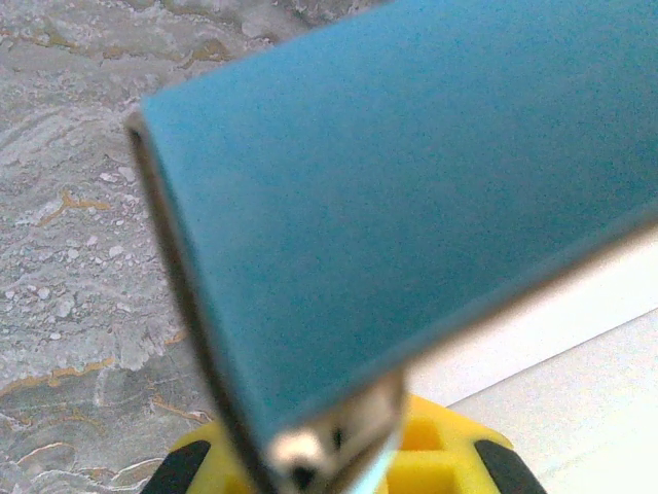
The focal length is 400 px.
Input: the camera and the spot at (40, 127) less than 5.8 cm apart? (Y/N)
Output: N
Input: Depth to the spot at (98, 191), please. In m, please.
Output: approx. 0.123 m
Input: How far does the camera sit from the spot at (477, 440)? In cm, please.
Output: approx. 6.2 cm
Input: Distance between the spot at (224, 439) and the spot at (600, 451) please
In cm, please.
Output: approx. 14.6 cm
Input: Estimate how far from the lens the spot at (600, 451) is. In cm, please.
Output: approx. 14.5 cm
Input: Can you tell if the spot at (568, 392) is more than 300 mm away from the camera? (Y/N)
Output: N
